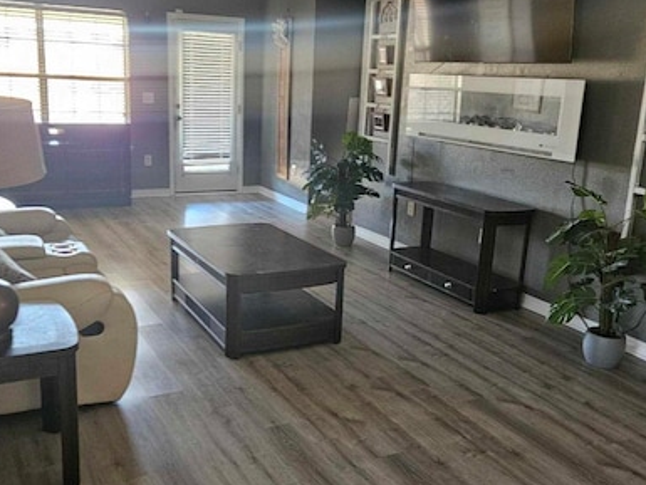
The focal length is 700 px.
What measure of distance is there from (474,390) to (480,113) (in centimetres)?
218

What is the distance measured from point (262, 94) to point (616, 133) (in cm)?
511

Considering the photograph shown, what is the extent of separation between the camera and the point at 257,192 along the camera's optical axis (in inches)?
337

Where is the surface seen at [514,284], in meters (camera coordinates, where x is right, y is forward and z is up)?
(1.28, 4.70, -0.28)

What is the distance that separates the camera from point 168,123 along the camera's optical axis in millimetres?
8000

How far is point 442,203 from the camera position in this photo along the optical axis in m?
4.78

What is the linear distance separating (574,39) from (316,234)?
3.09 m

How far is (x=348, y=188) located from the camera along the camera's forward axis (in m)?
5.96

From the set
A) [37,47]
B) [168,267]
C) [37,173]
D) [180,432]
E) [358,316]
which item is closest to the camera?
[37,173]

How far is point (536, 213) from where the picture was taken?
4.59 m

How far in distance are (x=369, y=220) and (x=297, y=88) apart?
1889 mm

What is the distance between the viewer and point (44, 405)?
2.85 m

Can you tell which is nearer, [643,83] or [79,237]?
[643,83]

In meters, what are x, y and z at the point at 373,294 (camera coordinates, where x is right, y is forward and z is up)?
(0.35, 4.88, -0.36)

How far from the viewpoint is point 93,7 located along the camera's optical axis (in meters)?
7.32

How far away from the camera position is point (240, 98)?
834cm

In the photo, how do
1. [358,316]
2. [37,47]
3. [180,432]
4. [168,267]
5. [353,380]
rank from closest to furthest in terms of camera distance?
[180,432], [353,380], [358,316], [168,267], [37,47]

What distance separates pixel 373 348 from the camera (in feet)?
12.9

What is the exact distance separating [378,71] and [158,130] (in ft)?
10.1

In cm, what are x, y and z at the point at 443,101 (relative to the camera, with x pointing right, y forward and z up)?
(89, 520, 104)

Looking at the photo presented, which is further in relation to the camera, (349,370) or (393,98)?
(393,98)

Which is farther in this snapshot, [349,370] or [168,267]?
[168,267]

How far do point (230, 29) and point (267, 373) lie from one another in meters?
5.60
